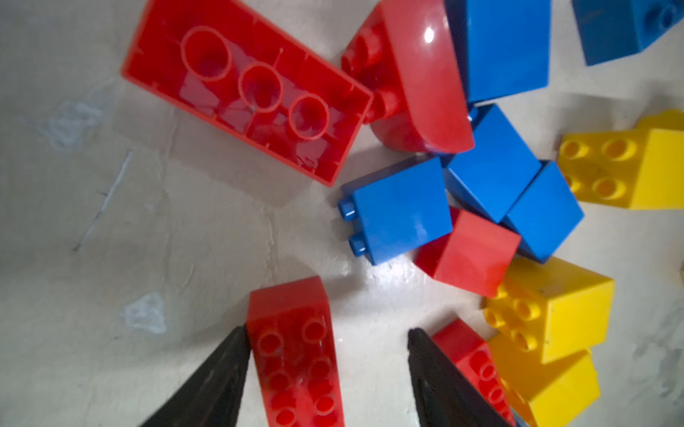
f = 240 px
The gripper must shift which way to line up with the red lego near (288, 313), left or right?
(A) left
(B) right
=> (A) left
